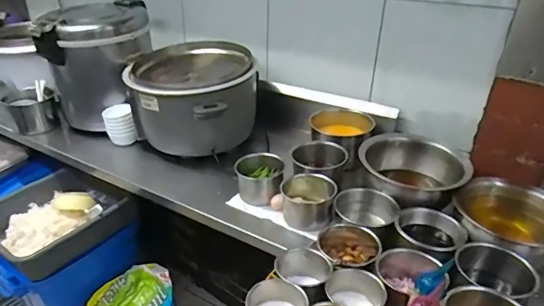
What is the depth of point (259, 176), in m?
1.149
